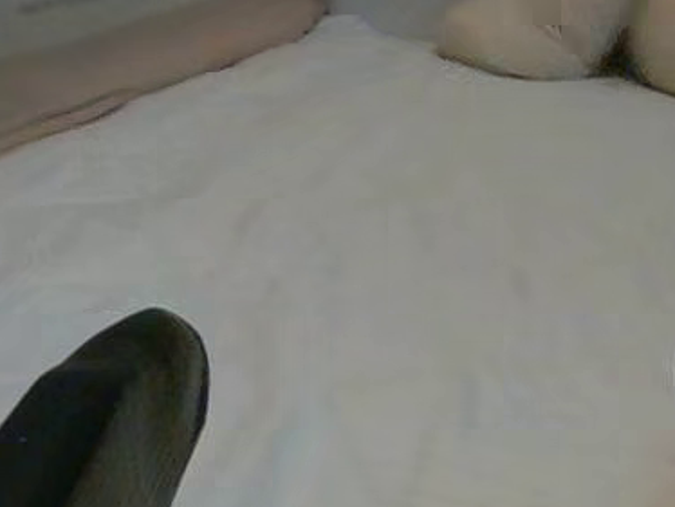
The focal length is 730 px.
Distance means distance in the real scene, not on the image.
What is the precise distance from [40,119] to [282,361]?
0.43m

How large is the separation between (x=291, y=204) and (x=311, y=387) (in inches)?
9.18

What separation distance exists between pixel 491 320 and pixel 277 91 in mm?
497

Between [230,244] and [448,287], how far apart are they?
0.16 metres

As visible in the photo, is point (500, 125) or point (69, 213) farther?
point (500, 125)

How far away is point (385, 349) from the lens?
43.3cm

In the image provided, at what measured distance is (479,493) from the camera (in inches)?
13.19

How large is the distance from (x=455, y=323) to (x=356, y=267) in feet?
0.29

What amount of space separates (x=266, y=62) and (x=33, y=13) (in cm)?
32.1

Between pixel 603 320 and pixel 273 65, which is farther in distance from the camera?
pixel 273 65

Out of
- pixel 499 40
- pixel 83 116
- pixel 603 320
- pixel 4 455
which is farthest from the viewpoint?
pixel 499 40

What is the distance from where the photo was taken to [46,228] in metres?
0.53

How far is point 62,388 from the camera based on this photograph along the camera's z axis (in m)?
0.08

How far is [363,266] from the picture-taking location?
1.704ft

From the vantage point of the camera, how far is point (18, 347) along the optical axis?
40.5cm

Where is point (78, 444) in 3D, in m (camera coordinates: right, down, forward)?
(-0.023, 0.017, 0.068)

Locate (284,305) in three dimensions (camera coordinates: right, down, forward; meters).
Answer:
(-0.033, 0.034, 0.467)

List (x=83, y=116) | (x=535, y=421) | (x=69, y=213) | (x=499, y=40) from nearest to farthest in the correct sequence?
(x=535, y=421) → (x=69, y=213) → (x=83, y=116) → (x=499, y=40)

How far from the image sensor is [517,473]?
0.35 metres

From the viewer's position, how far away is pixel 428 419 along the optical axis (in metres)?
0.38

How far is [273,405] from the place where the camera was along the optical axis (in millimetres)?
381

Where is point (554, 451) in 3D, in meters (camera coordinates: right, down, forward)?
(0.111, 0.101, 0.362)

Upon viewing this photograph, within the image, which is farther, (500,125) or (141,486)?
(500,125)
